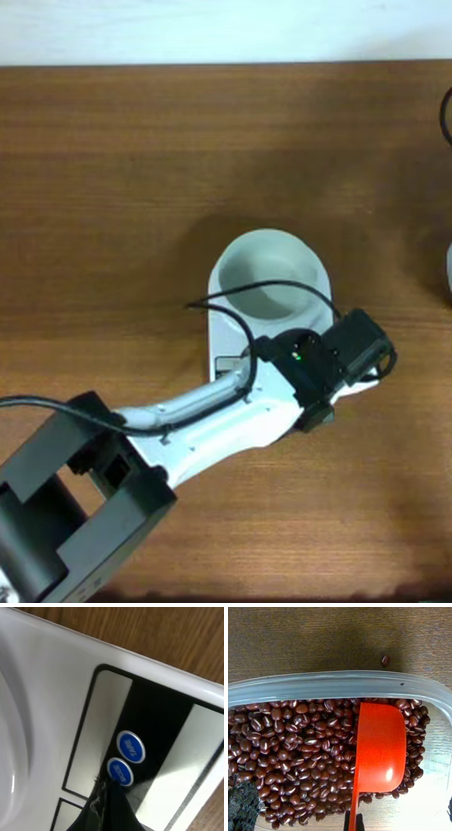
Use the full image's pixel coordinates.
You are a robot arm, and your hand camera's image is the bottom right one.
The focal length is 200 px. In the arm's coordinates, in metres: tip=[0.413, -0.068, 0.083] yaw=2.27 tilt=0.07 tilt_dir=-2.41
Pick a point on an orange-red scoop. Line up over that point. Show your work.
Orange-red scoop: pixel (377, 744)
Going straight down, the gripper lands at: (357, 768)
Offset right in the image ~ 0.012 m
Offset up in the image ~ 0.012 m
Image right, in the arm's axes = (cos(yaw), sin(yaw)) = (cos(2.27), sin(2.27)) = (-0.644, 0.765)
Image up, in the arm's axes = (-sin(yaw), cos(yaw)) = (-0.765, -0.644)
Move = offset right * image right + offset up * image up = 0.012 * (-0.644, 0.765) + 0.012 * (-0.765, -0.644) = (-0.017, 0.001) m
Target = tip + move = (0.413, -0.068) + (-0.017, 0.001) = (0.396, -0.067) m
Length of the move = sqrt((-0.017)**2 + 0.001**2) = 0.017 m
Lined up before moving (within 0.02 m)? 0.017 < 0.02, so yes
